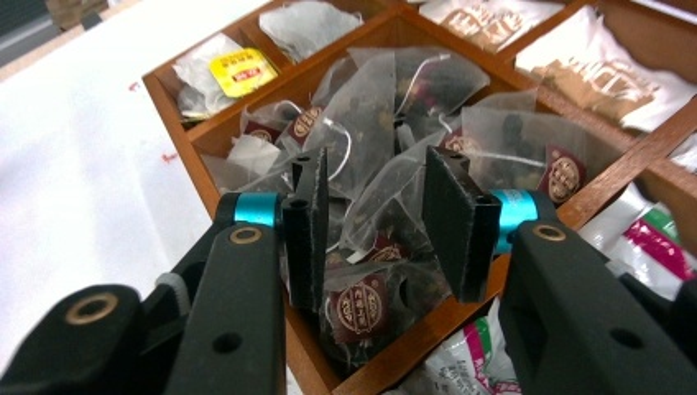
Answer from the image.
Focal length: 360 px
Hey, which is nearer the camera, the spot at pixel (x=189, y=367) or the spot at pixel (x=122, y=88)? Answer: the spot at pixel (x=189, y=367)
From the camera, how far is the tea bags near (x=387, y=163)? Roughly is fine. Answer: 13 cm
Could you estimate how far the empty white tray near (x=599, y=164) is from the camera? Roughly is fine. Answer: This image doesn't seem to have an empty white tray in it.
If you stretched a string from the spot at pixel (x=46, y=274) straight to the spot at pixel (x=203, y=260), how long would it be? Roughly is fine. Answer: 20 cm
